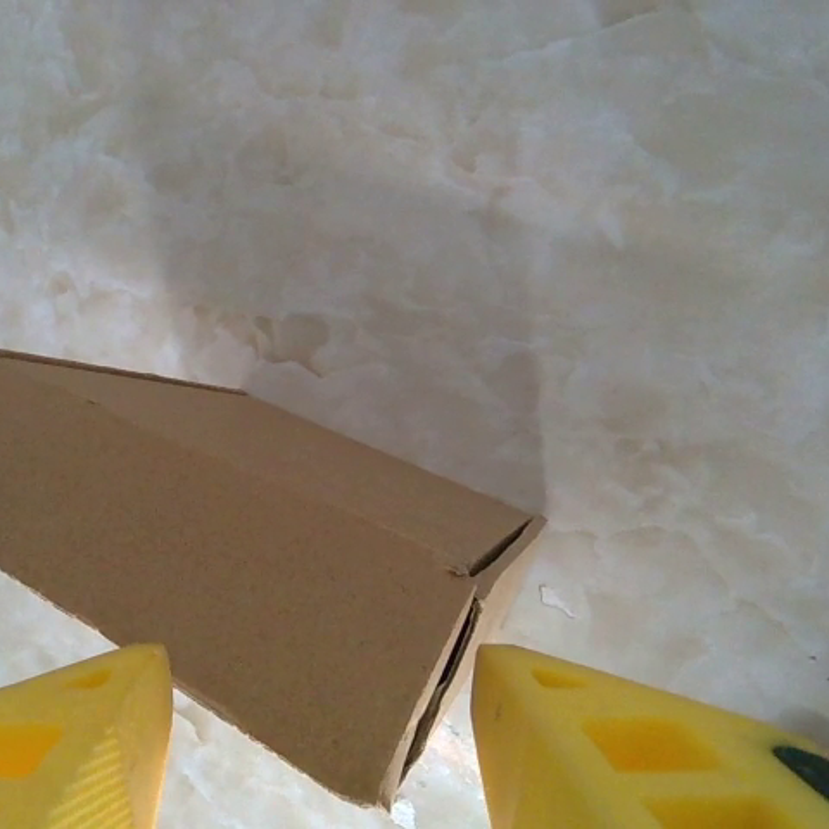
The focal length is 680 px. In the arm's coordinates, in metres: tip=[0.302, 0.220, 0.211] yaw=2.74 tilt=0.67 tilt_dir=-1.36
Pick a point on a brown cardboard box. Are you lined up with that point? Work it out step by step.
Brown cardboard box: at (320, 582)
Where the gripper would land, going straight down: (400, 626)
Error right in the picture ≈ -0.017 m
Error up in the picture ≈ 0.007 m
Picture right, in the arm's axes = (cos(yaw), sin(yaw)) = (cos(2.74), sin(2.74)) = (-0.920, 0.391)
Picture up, in the arm's axes = (-sin(yaw), cos(yaw)) = (-0.391, -0.920)
Move = error right · picture right + error up · picture up = -0.017 · (-0.920, 0.391) + 0.007 · (-0.391, -0.920) = (0.013, -0.013) m
New position = tip + move = (0.302, 0.220) + (0.013, -0.013) = (0.315, 0.207) m
Distance to move = √(0.013² + (-0.013)²) = 0.018 m
Lined up (within 0.02 m)? 0.018 < 0.02, so yes
